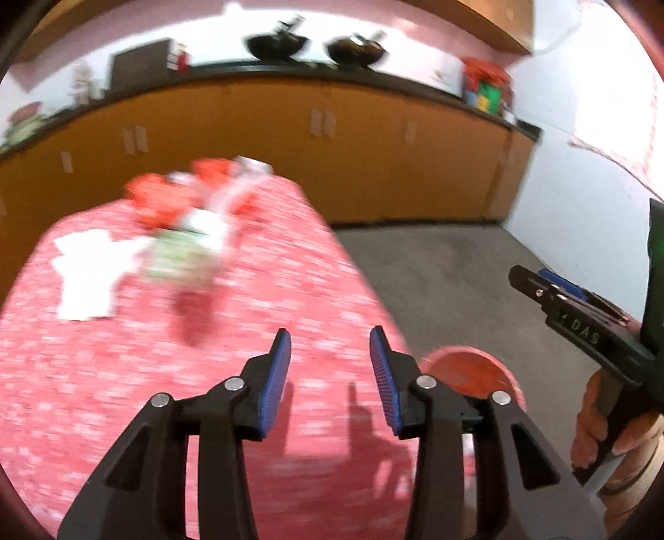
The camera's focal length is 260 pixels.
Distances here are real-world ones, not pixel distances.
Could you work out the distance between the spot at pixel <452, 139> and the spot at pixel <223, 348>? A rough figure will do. 53 in
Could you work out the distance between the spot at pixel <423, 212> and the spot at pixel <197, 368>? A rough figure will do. 55 in
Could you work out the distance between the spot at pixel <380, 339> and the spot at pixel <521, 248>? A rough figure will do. 76 in
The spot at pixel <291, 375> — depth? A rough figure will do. 7 in
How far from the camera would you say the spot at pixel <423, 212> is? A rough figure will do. 54 in
